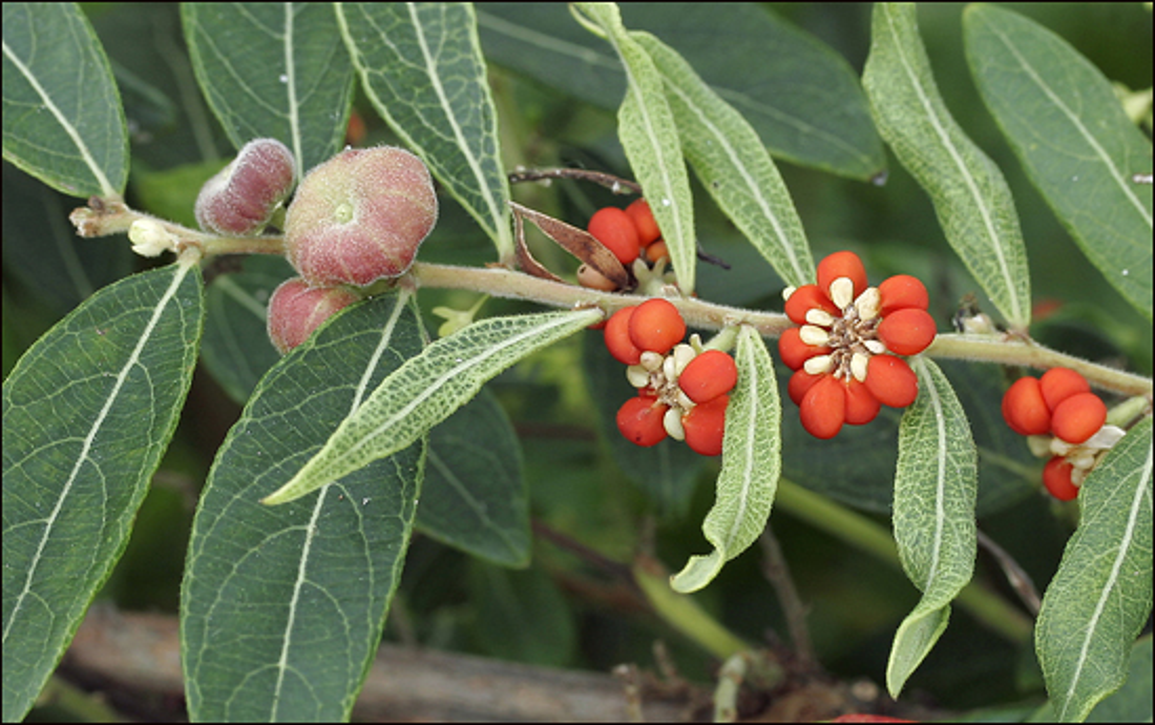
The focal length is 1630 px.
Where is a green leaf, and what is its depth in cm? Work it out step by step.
Pixel: (303, 551)
Edge pixels: (248, 719), (362, 303)
Span in pixels = √((362 - 248)² + (719 - 303)²) = 431 px
True span ≈ 3.3 cm
Depth = focal length × true span / span in pixels = 1630 × 3.3 / 431 = 12.5 cm
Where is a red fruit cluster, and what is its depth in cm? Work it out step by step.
Pixel: (853, 343)
Edge pixels: (822, 438), (862, 261)
Span in pixels = √((862 - 822)² + (438 - 261)²) = 181 px
True span ≈ 1.4 cm
Depth = focal length × true span / span in pixels = 1630 × 1.4 / 181 = 12.6 cm
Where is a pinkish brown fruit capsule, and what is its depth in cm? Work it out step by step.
Pixel: (360, 217)
Edge pixels: (292, 263), (427, 169)
Span in pixels = √((427 - 292)² + (263 - 169)²) = 165 px
True span ≈ 1.3 cm
Depth = focal length × true span / span in pixels = 1630 × 1.3 / 165 = 12.8 cm
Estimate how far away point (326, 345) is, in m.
0.130
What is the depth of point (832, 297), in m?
0.130
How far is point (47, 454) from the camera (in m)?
0.128
